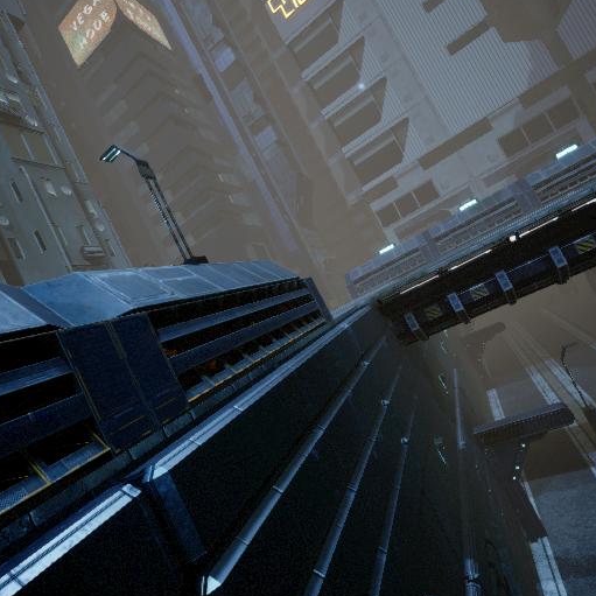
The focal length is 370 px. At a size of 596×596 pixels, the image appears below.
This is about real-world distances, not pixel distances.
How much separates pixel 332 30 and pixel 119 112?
29.8m

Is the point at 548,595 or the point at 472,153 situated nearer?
the point at 548,595

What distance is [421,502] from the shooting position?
7762mm

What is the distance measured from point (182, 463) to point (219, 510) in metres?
0.53

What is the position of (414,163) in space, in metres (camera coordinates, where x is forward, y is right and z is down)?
(48.05, 14.76, -16.97)

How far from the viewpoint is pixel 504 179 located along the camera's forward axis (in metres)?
44.8

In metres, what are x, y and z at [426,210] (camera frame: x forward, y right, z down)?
(48.18, 16.31, -11.09)

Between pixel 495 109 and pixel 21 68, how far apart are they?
45.9 m

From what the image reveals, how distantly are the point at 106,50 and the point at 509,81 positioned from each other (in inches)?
1834

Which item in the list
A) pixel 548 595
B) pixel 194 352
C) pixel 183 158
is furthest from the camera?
pixel 183 158

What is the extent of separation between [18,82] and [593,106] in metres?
54.2

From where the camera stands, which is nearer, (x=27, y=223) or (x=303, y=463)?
(x=303, y=463)

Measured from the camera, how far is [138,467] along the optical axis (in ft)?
10.3

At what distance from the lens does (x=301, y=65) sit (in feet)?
178

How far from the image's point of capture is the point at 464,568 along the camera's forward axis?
27.0ft

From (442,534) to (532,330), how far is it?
1611 inches

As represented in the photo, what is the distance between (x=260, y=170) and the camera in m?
48.2

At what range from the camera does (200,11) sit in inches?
2001

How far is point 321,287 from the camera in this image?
4670 centimetres

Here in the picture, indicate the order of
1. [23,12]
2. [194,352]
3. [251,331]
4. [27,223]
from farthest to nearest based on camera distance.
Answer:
[23,12] > [27,223] > [251,331] > [194,352]

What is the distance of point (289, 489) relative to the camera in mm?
4007

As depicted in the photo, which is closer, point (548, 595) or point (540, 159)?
point (548, 595)

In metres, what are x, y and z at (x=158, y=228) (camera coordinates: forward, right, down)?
(43.24, -16.35, -8.10)
